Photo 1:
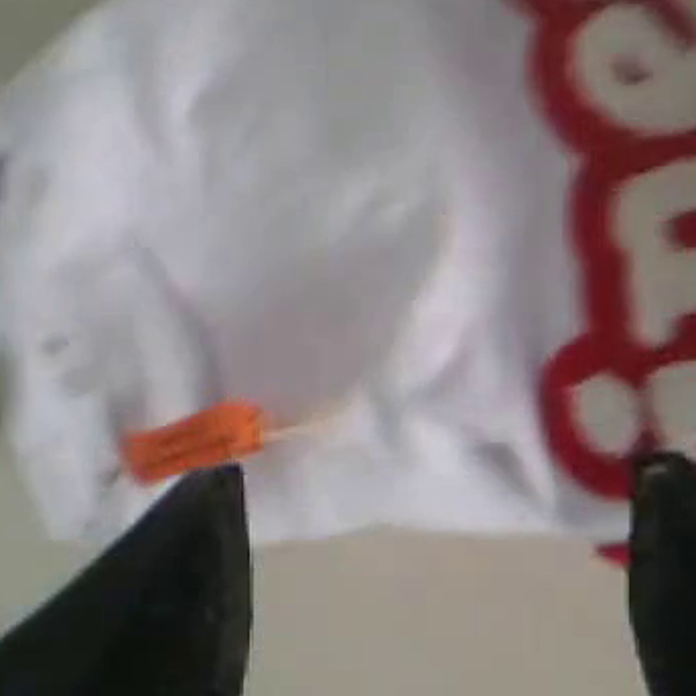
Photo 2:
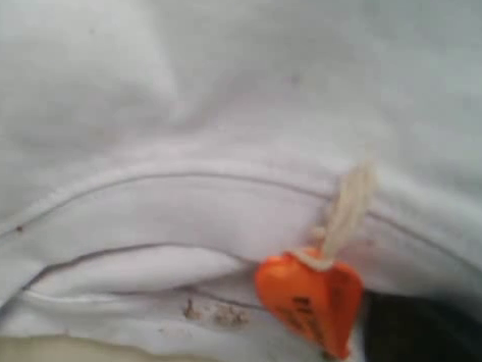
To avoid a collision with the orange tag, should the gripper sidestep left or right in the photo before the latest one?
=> Right
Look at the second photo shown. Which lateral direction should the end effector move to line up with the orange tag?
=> Right
